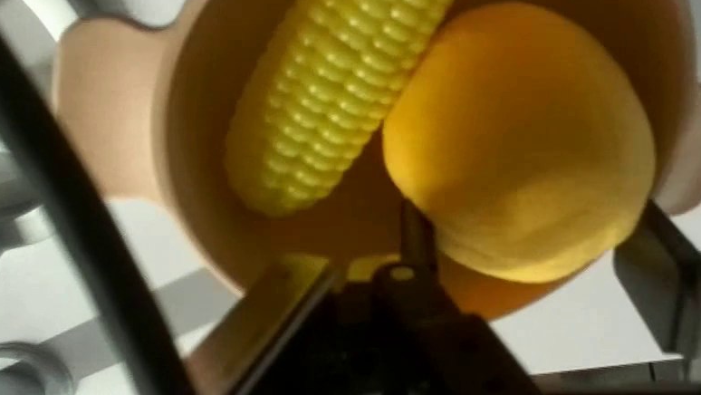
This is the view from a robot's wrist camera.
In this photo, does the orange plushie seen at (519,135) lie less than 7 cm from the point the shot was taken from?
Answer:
nope
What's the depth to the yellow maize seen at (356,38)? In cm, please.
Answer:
15.1
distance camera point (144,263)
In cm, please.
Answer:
27.1
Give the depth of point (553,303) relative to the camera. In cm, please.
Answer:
26.8
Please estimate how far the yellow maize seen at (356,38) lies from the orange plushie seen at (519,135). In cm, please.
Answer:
4.5
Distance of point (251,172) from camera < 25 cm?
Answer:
yep
